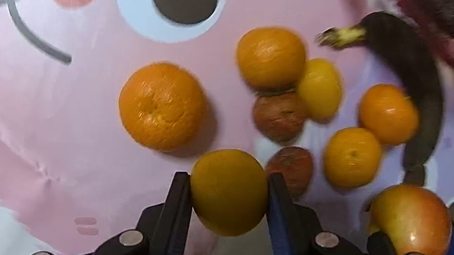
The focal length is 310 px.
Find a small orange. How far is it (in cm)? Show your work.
Position in the image: (161, 102)
Opposite edges: (141, 144), (182, 68)
Apparent size = √((182 - 141)² + (144 - 68)²) = 86 px
Real size ≈ 4.3 cm
Distance from the camera = focal length · real size / apparent size = 310 · 4.3 / 86 = 15.5 cm
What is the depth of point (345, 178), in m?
0.178
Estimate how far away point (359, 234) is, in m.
0.217
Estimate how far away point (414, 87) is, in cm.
21.1
